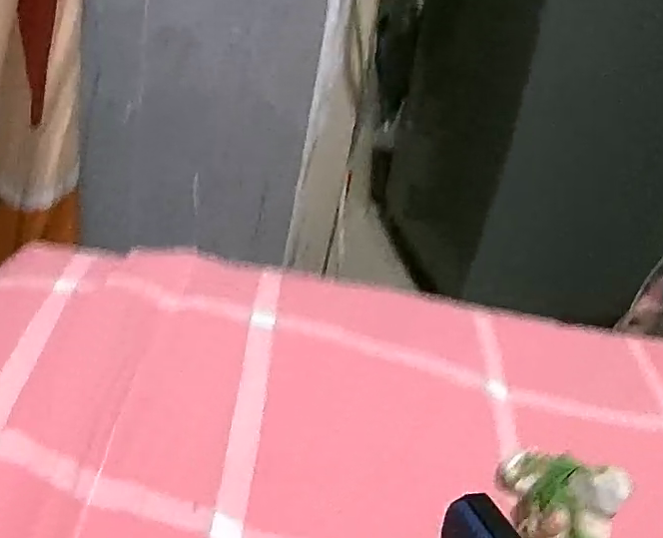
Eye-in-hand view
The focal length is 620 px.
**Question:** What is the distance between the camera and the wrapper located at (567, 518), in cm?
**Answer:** 17.5 cm

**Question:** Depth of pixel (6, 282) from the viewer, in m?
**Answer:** 0.233 m

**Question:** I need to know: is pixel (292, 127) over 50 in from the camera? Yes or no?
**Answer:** no

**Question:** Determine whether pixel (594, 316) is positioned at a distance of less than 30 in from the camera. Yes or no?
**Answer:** no

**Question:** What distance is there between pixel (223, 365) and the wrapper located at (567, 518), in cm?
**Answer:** 12.8 cm

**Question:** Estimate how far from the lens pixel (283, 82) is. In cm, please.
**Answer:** 54.0 cm

